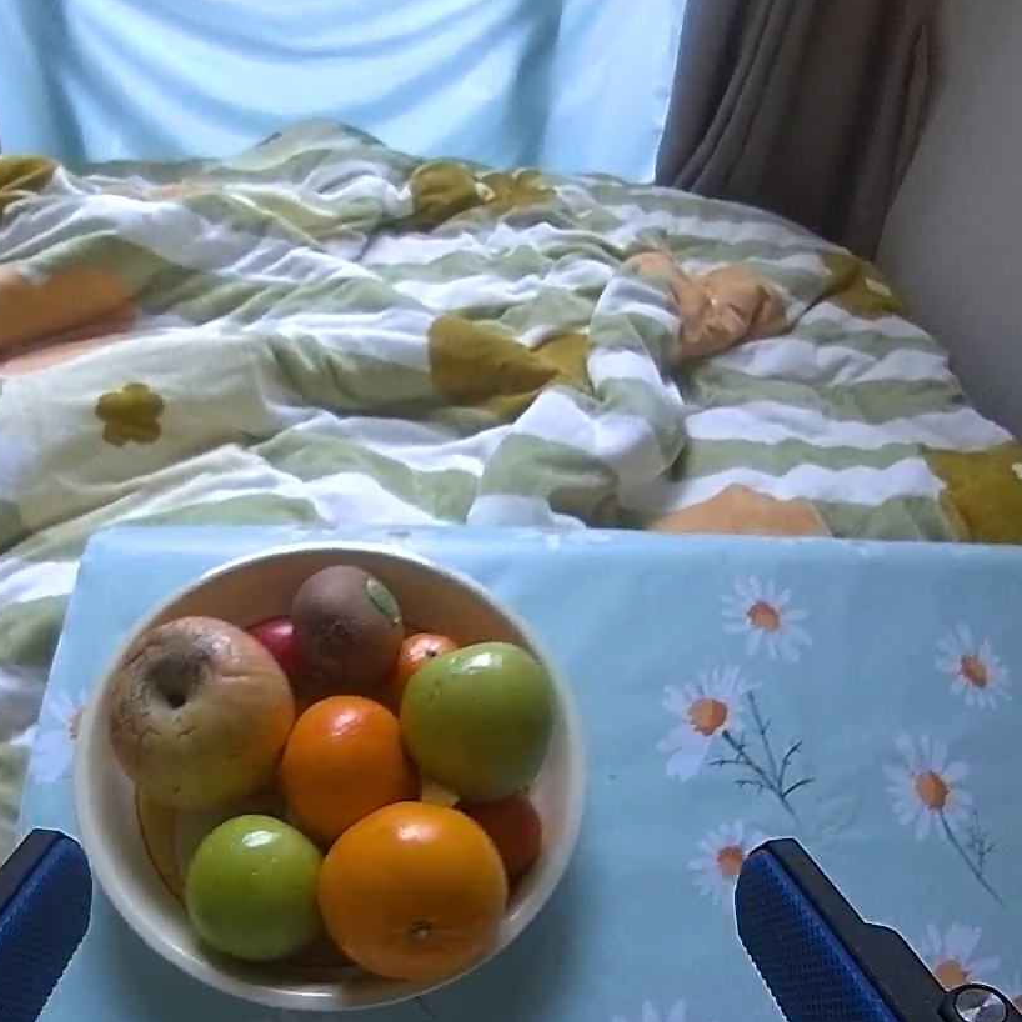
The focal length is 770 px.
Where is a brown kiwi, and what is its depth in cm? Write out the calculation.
Location: (342, 614)
Opposite edges: (298, 643), (399, 614)
Span in pixels = √((399 − 298)² + (643 − 614)²) = 105 px
Physical span ≈ 4.3 cm
Distance = focal length × physical span ÷ span in pixels = 770 × 4.3 ÷ 105 = 31.5 cm
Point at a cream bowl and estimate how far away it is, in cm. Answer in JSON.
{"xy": [141, 845], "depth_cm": 28.5}
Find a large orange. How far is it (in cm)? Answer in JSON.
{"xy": [411, 890], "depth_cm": 21.8}
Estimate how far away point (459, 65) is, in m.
1.18
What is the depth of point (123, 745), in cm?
26.3
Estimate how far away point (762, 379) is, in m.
0.84
